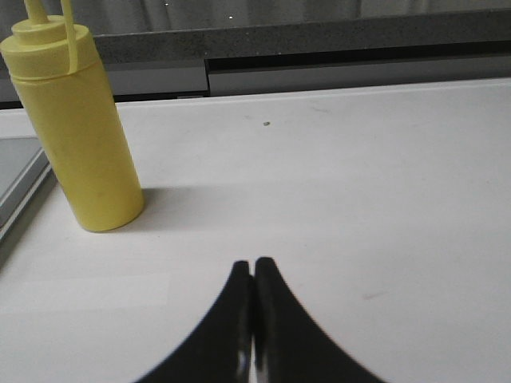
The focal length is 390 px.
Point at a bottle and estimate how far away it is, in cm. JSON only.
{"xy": [50, 55], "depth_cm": 26.3}
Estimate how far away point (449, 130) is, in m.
0.454
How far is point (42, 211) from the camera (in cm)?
38.3
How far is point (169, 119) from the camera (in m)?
0.530
